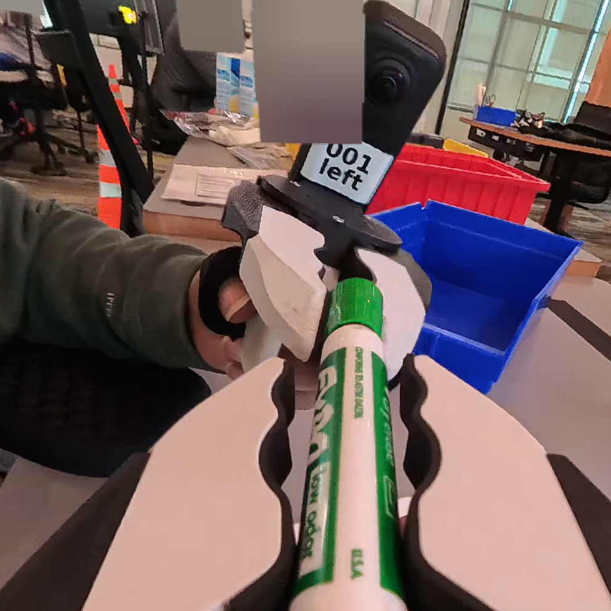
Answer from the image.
In this picture, how far from the camera is the surface at (484, 574)?
Its depth is about 0.063 metres.
Distance of the surface at (128, 207) relative to the surface at (299, 170)?
Roughly 1.130 metres.
Looking at this photo, what's the depth of the surface at (535, 247)?
It's about 0.637 metres away.
please estimate depth for the surface at (207, 299)
That's 0.244 metres.
